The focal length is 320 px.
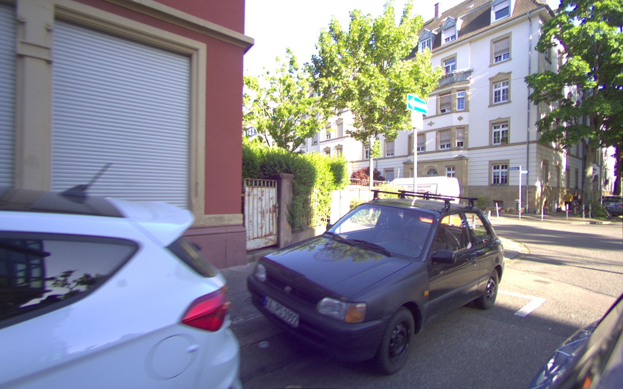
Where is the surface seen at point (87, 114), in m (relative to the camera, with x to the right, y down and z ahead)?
(-3.08, -1.03, 4.51)

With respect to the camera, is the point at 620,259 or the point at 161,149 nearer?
the point at 161,149

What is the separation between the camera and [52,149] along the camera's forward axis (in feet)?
13.7

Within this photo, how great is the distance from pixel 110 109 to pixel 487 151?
90.9 feet

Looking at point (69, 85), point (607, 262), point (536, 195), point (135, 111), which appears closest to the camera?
point (69, 85)

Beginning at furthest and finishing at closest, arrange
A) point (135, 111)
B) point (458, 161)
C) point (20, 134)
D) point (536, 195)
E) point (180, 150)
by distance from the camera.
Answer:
point (458, 161) > point (536, 195) > point (180, 150) > point (135, 111) > point (20, 134)

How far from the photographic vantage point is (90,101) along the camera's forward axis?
453 cm

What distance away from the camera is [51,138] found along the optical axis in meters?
4.19

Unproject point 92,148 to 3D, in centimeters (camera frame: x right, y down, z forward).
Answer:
(-303, -58, 456)

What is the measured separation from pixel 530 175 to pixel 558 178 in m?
6.61

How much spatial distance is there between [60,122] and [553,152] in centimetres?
3102

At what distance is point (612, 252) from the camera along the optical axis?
8.09 metres

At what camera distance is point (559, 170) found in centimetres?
2749

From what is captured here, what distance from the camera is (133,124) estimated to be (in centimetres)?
487

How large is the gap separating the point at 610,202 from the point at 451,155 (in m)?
11.2

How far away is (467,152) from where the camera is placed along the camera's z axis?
27.4 m

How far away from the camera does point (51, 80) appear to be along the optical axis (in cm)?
418

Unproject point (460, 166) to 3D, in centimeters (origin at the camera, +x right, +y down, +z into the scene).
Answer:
(1304, -201, 2741)

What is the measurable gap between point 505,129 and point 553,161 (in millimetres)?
5492

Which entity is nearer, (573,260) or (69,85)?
(69,85)

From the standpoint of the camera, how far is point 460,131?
27834 mm

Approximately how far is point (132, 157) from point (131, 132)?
14.1 inches

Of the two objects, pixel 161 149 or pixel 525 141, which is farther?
pixel 525 141
